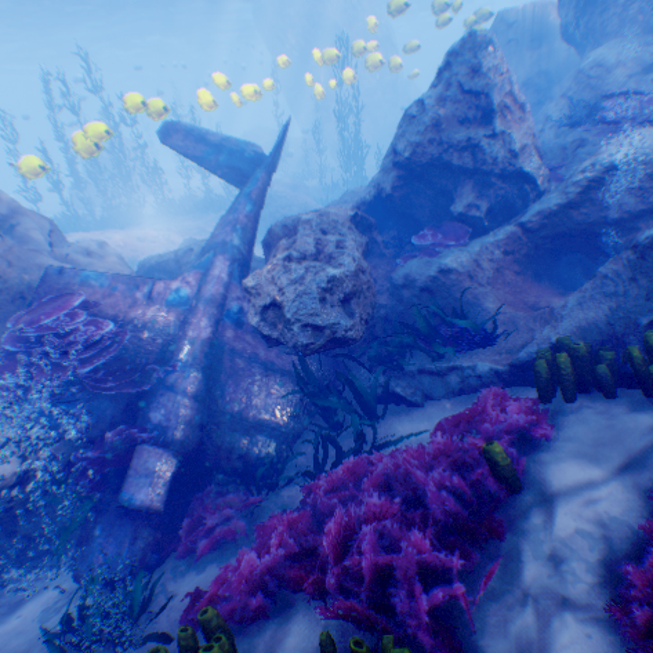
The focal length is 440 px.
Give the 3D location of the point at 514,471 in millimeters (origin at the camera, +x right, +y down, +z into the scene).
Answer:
(1744, 1352, 4023)

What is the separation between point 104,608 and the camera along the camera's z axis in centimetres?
515

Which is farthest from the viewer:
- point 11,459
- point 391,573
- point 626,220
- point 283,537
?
point 626,220

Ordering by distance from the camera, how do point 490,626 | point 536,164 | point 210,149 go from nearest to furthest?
point 490,626 → point 536,164 → point 210,149

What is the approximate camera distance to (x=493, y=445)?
403cm

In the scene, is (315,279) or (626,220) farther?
(626,220)

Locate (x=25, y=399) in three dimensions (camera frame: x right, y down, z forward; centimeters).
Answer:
(-427, 106, 631)

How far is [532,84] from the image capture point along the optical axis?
14.5 meters

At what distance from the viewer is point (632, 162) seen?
21.6 ft

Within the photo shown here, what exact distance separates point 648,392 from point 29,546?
8.52 m

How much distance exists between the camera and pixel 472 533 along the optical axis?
3679 millimetres

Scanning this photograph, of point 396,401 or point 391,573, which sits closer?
point 391,573

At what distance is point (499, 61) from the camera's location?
7.91 m

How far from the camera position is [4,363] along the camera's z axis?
20.3ft

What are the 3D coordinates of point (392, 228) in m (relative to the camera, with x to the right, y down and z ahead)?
(1.53, -2.21, 10.16)

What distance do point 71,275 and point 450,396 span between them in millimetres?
6297

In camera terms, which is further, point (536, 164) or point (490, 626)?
point (536, 164)

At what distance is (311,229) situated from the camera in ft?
25.4

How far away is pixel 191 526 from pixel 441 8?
18.4 meters

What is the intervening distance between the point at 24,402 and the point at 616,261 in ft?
26.8

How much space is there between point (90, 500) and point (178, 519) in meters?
1.18

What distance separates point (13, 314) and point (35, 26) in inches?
1573

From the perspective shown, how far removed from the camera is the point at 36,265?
8.02m
